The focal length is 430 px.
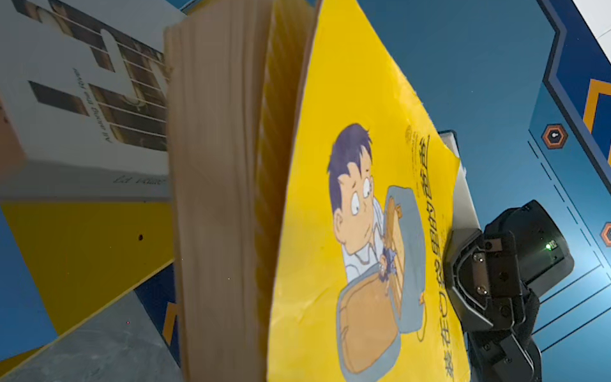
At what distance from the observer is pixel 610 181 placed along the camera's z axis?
0.675 meters

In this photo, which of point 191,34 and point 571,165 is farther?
point 571,165

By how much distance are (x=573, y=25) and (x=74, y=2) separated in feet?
2.457

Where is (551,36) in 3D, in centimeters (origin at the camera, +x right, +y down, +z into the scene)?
(44.1, -25.9, 68.8)

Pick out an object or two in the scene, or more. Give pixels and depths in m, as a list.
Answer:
- white book (59, 62): 0.230 m
- page block (219, 262): 0.104 m

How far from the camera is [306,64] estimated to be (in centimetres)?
11.9

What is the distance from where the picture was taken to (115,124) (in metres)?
0.244

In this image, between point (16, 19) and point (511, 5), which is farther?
point (511, 5)

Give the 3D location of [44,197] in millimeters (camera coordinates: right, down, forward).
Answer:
(-111, 2, 219)

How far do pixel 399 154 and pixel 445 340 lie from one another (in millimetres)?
105

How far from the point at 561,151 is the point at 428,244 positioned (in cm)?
62.0

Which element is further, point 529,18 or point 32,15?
point 529,18

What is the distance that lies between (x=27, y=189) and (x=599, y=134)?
2.615 ft

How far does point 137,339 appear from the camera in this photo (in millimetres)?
806

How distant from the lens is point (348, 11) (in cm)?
14.2

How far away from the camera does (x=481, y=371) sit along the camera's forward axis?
373 millimetres

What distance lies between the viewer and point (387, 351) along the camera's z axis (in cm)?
15.3

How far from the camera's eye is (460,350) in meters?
0.265
